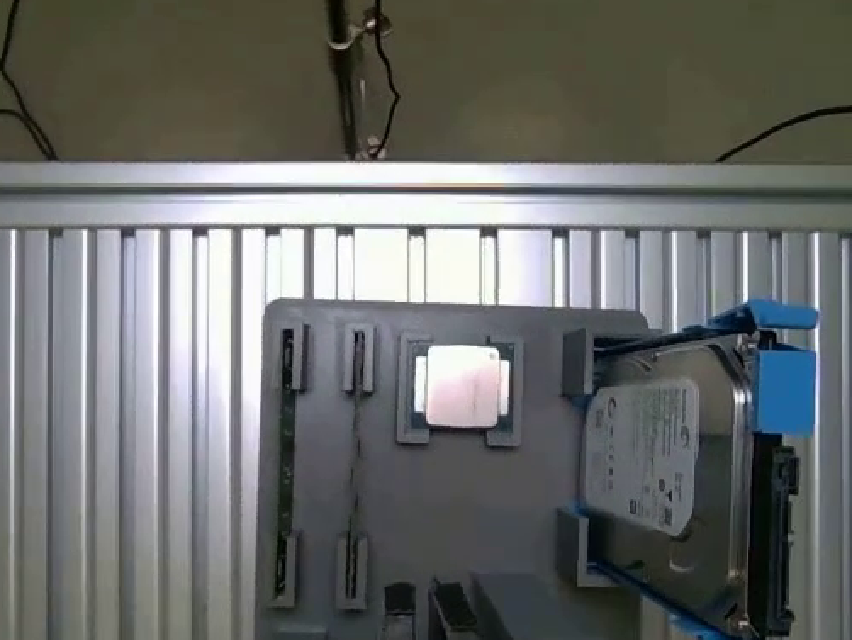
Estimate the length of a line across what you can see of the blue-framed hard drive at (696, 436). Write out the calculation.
Physical size ≈ 10.4 cm
Opposite edges: (678, 608), (708, 324)
Apparent size = √((708 - 678)² + (608 - 324)²) = 286 px
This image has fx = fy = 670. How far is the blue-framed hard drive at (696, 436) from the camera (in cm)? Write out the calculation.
Depth = focal length × physical size / apparent size = 670 × 10.4 / 286 = 24.4 cm
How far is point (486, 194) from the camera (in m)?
0.37
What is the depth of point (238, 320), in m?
0.37
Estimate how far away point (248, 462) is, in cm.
36.6
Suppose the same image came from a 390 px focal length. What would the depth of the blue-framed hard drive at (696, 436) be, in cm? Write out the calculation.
Depth = focal length × physical size / apparent size = 390 × 10.4 / 286 = 14.2 cm
